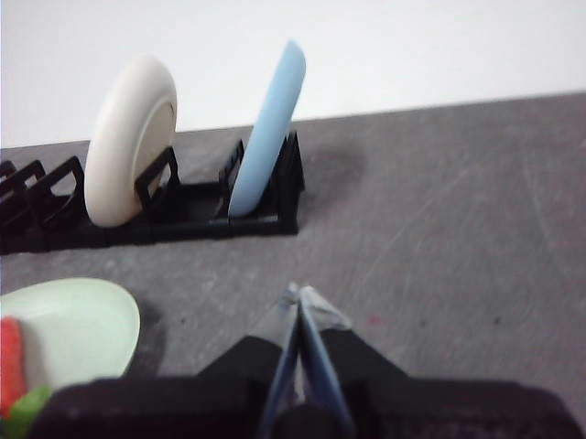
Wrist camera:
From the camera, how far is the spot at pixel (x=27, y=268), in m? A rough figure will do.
The camera is separated from the spot at pixel (x=27, y=268) by 0.46m.
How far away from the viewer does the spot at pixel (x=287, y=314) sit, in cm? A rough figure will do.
The z-distance from the camera to the spot at pixel (x=287, y=314) is 11cm.
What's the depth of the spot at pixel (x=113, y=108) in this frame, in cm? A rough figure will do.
Measured from the camera, the spot at pixel (x=113, y=108) is 37cm away.
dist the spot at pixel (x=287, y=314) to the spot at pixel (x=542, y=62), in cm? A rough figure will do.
Going straight from the spot at pixel (x=287, y=314) to the spot at pixel (x=542, y=62) covers 75cm.
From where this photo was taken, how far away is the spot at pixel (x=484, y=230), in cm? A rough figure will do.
Along the camera's viewing axis, the spot at pixel (x=484, y=230) is 40cm out.
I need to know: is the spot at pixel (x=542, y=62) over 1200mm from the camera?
No
